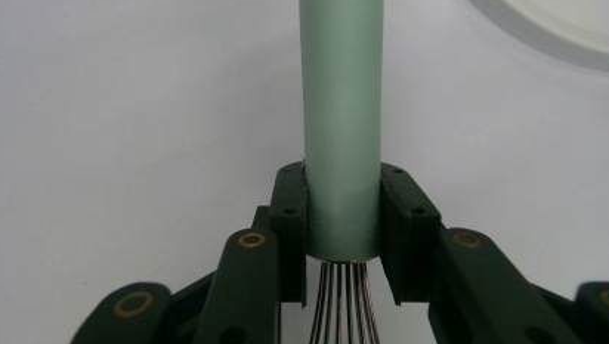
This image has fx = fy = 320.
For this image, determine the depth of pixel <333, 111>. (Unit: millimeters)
85 millimeters

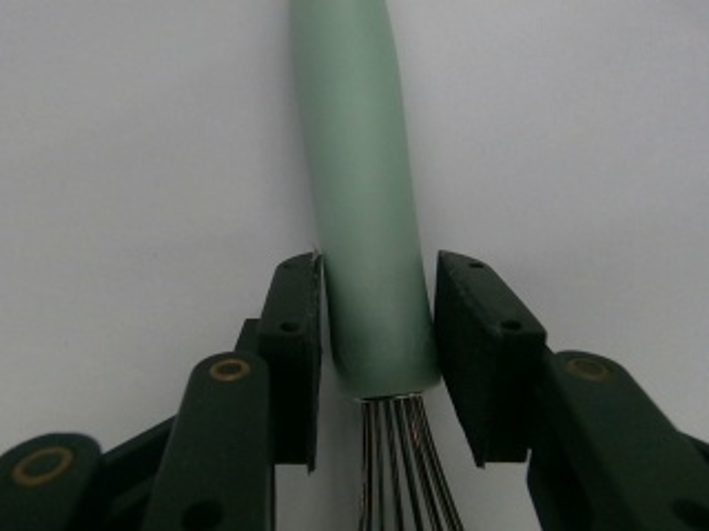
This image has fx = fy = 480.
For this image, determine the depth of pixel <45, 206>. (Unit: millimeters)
118 millimeters

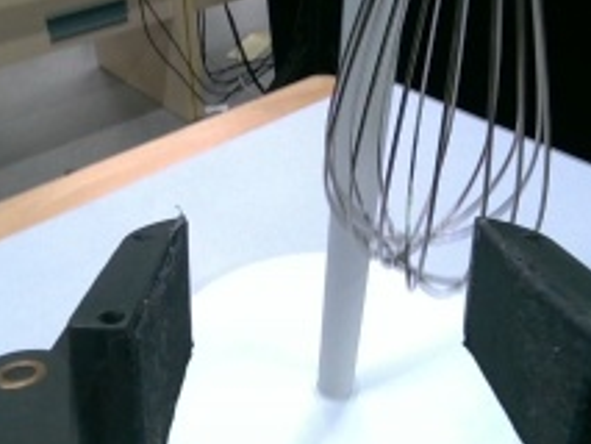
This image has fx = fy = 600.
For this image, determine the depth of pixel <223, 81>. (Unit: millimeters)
1922 millimeters

